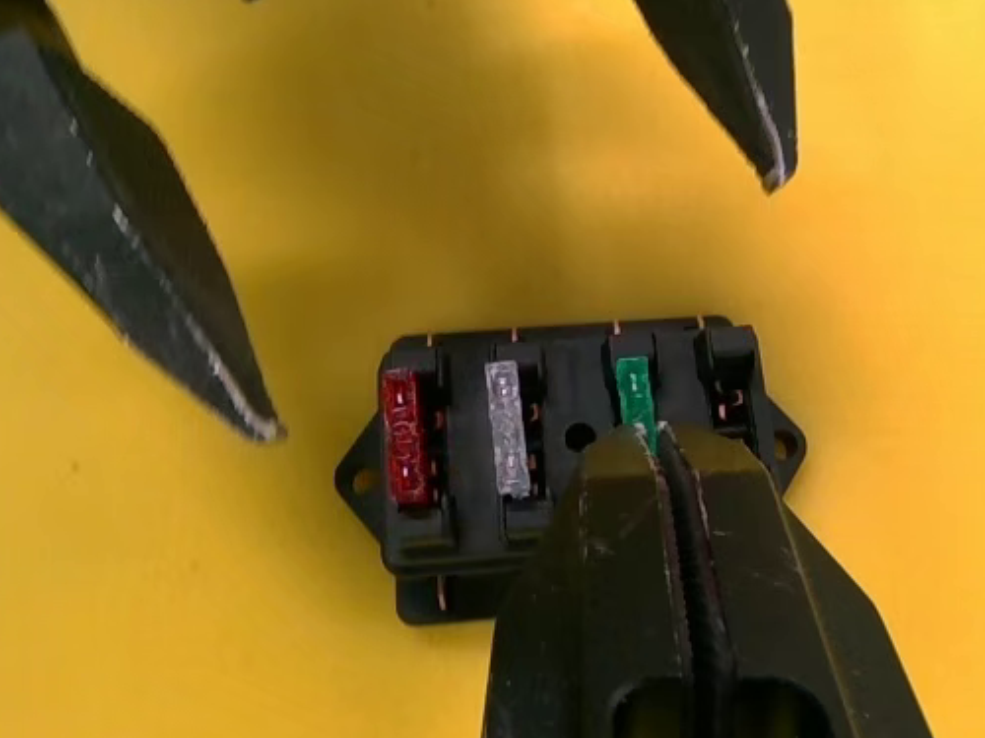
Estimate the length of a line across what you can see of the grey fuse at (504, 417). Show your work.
Physical size ≈ 2.3 cm
Opposite edges: (498, 361), (514, 496)
Size in pixels = sqrt((514 - 498)^2 + (496 - 361)^2) = 136 px
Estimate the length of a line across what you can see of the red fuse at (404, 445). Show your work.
Physical size ≈ 2.2 cm
Opposite edges: (396, 370), (412, 506)
Size in pixels = sqrt((412 - 396)^2 + (506 - 370)^2) = 137 px
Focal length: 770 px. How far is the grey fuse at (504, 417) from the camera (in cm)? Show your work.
Depth = focal length * physical size / size in pixels = 770 * 2.3 / 136 = 13.0 cm
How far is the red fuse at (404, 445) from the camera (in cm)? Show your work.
Depth = focal length * physical size / size in pixels = 770 * 2.2 / 137 = 12.4 cm
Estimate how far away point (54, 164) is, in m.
0.08
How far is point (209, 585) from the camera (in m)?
0.14
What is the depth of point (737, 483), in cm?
7.6
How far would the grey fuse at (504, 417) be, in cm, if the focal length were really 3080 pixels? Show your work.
Depth = focal length * physical size / size in pixels = 3080 * 2.3 / 136 = 52.1 cm
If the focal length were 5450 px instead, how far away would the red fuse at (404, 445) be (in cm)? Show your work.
Depth = focal length * physical size / size in pixels = 5450 * 2.2 / 137 = 87.5 cm
